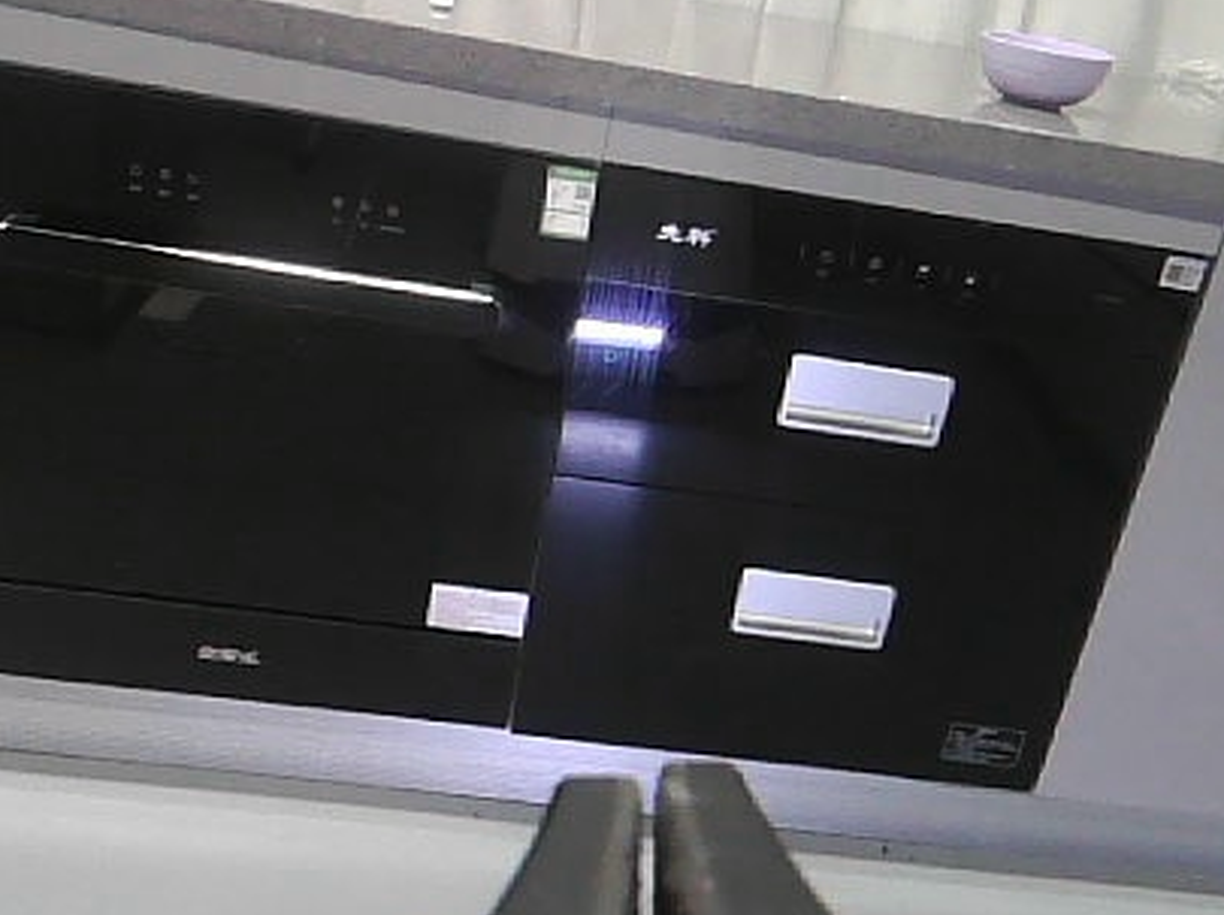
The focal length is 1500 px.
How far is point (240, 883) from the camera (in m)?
1.468
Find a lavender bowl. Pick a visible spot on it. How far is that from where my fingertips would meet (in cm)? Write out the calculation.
Where the fingertips would meet: at (636, 869), depth ≈ 12.0 cm
Lavender bowl: at (1050, 61), depth ≈ 142.2 cm
Ahead = object depth − fingertip depth = 142.2 − 12.0 = 130.2 cm
Right of the fingertips ≈ 39.2 cm
Down from the fingertips ≈ -43.8 cm
Straight-line distance = √(ahead² + right² + down²) = √(130.2² + 39.2² + (-43.8)²) = 142.9 cm
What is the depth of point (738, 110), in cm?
131.2
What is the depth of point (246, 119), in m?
1.307
